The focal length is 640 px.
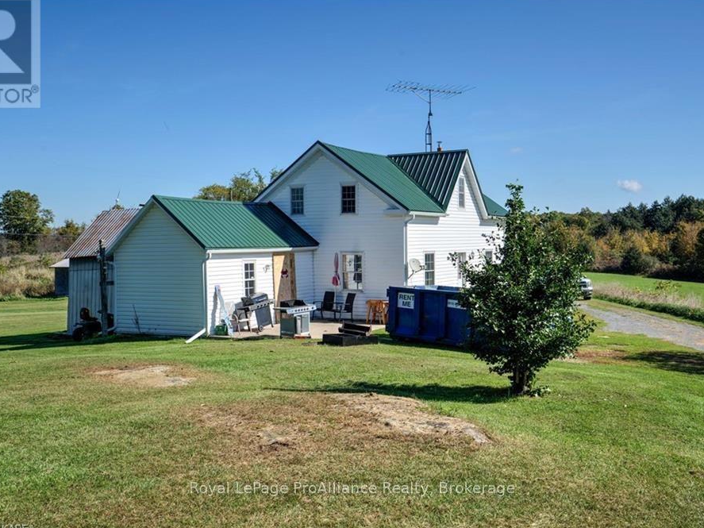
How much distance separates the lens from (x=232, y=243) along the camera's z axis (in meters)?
21.2

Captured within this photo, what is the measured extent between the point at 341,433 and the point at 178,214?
14.7 metres

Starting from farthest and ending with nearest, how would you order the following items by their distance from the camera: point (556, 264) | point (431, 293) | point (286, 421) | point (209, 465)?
point (431, 293)
point (556, 264)
point (286, 421)
point (209, 465)

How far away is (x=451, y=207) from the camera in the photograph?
89.7ft

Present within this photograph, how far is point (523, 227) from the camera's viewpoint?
424 inches

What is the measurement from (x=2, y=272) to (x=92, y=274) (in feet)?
94.1

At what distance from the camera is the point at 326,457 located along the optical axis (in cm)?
702

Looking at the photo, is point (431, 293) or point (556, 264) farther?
point (431, 293)

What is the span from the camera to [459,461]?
6.95 metres

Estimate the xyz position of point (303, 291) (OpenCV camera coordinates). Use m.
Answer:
(-1.86, 1.07, 24.57)

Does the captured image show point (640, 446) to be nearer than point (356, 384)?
Yes

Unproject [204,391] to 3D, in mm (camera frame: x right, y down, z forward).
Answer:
(-2520, 2167, 10893)

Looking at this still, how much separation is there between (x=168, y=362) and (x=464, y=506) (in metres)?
9.77

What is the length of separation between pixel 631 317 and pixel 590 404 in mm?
19529

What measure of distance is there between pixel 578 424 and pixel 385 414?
8.71ft

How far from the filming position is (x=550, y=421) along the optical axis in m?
8.87

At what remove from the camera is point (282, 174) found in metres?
26.1

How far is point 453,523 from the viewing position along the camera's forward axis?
18.7ft

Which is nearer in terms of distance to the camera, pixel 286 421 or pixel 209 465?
pixel 209 465

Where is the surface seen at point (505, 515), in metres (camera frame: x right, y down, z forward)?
(1.41, 2.31, 5.86)

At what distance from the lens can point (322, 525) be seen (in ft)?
18.6

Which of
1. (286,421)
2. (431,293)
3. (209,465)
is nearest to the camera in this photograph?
(209,465)

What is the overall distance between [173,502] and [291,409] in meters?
3.08
